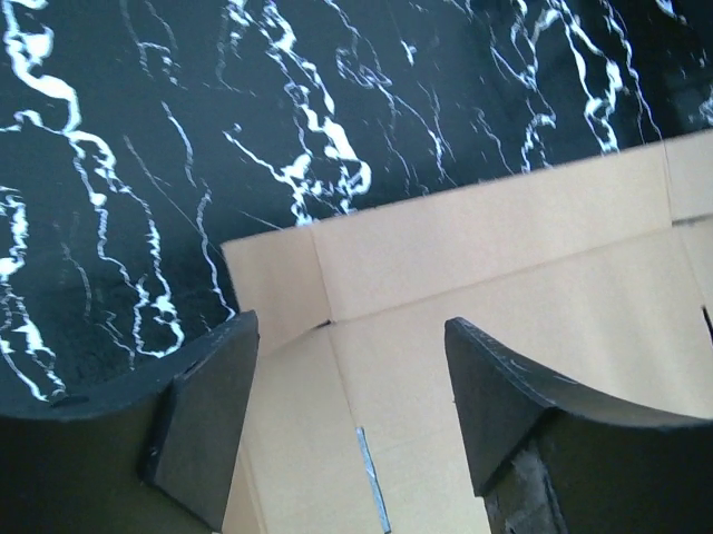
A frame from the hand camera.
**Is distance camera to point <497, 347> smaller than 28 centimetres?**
Yes

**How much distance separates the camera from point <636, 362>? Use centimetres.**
About 28.4 centimetres

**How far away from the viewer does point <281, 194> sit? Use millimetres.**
About 257 millimetres

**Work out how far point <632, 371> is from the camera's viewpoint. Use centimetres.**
About 28.2 centimetres

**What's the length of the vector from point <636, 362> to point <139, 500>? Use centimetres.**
About 30.6 centimetres

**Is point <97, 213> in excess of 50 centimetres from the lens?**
No

